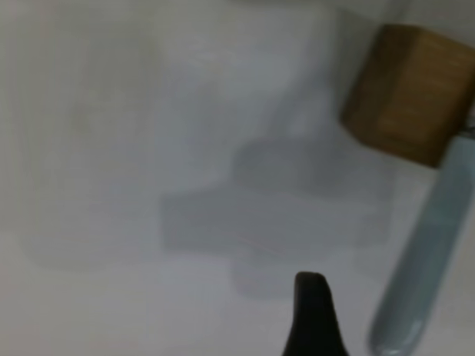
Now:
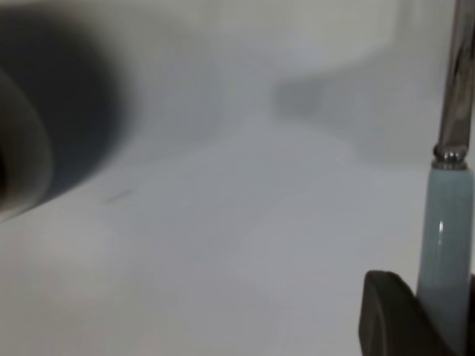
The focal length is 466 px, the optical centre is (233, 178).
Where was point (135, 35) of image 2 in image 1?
out of view
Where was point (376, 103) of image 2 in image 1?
[174, 130]
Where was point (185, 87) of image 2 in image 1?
out of view
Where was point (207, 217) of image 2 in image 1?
out of view
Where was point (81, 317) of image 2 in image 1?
out of view
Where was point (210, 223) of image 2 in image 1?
out of view
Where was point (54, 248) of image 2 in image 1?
out of view
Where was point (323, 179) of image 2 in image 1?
[96, 245]
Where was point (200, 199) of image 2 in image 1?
out of view
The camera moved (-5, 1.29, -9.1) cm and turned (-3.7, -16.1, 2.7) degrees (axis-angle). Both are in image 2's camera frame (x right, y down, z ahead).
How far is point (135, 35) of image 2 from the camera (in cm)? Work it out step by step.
In image 1: out of view, so can't triangulate
Depth by eye: about 24.6 cm
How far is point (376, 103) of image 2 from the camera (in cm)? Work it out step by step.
In image 1: (174, 130)
Lens distortion: small
Without the rotation = (174, 130) rotated by (3.7, 16.1, -2.7) degrees = (303, 99)
Parallax in x = 303 - 376 = -73 px
Pixels from centre = 303 - 233 = 70 px
Depth = (focal length * move right - pixels from centre * move ahead) / parallax = (466 * (-5) - 70 * (-9.1)) / (-73) = (-2330 - (-637)) / (-73) = -1693 / (-73) = 23.2 cm
